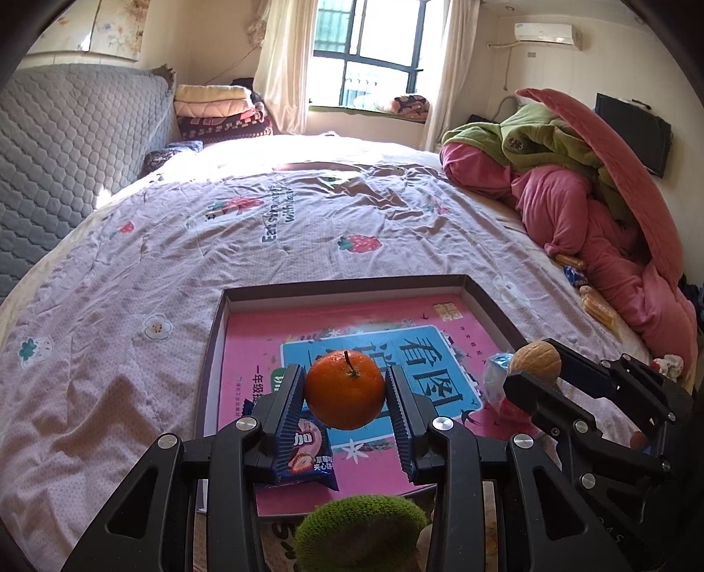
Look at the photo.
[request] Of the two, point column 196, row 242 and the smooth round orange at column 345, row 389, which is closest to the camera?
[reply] the smooth round orange at column 345, row 389
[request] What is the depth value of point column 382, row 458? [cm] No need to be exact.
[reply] roughly 18 centimeters
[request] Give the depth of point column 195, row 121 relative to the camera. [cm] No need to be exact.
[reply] roughly 124 centimeters
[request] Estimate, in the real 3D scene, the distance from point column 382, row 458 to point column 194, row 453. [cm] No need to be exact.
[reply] roughly 15 centimeters
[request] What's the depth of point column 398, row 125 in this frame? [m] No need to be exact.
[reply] roughly 2.46 meters
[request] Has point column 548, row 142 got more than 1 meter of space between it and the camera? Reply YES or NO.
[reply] NO
